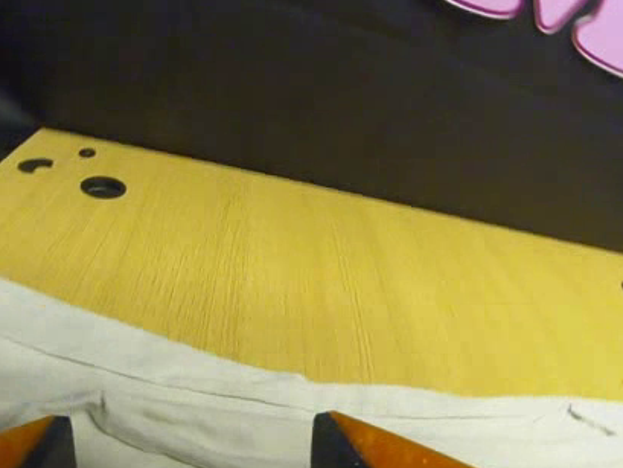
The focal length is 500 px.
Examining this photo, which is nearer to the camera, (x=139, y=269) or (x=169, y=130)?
(x=139, y=269)

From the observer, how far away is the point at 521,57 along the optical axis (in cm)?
51.8

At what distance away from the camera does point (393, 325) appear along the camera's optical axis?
473 millimetres

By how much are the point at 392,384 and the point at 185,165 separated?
0.459 meters

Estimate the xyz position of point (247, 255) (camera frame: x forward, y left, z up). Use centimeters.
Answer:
(51.5, 6.7, -2.6)

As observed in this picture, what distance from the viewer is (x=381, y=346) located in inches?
17.24

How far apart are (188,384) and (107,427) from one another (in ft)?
0.240

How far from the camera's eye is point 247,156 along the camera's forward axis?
2.103ft

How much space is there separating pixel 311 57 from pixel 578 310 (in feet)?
1.669

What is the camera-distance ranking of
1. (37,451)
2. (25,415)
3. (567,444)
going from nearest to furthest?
(37,451) < (25,415) < (567,444)

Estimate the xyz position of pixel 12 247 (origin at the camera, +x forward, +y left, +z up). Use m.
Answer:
(0.391, 0.274, -0.018)

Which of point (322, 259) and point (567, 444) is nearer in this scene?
point (567, 444)

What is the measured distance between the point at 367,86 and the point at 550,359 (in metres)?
0.411

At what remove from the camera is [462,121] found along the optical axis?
0.593 metres

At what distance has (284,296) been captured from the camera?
1.531 ft

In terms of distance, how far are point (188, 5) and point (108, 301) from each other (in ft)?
1.184

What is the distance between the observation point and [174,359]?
0.340 metres

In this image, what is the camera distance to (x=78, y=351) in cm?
31.0

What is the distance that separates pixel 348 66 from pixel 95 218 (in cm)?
34.6

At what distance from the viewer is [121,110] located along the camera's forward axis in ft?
1.897

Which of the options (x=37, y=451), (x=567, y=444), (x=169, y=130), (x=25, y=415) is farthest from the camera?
(x=169, y=130)

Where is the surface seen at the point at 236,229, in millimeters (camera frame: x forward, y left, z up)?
(557, 86, 6)

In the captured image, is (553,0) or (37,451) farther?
(553,0)
